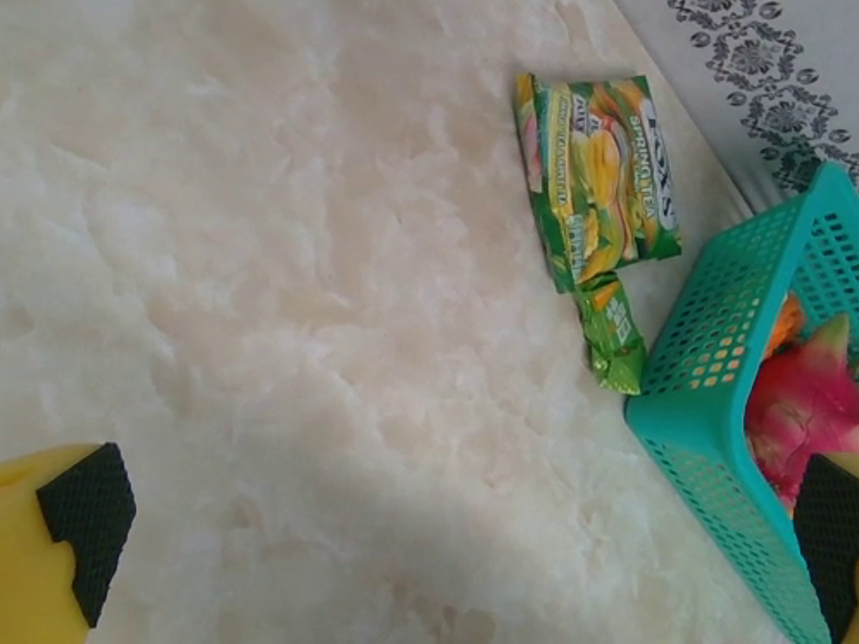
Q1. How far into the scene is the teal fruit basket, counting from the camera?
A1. 41.8 cm

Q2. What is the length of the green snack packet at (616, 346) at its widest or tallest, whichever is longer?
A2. 7.6 cm

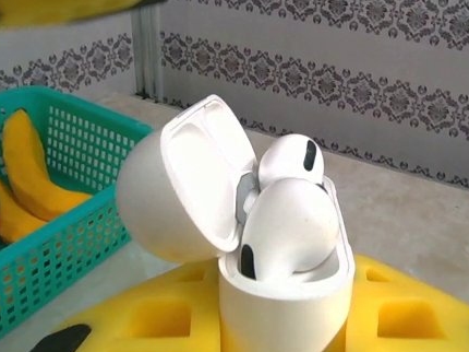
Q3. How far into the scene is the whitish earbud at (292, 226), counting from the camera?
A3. 6.2 cm

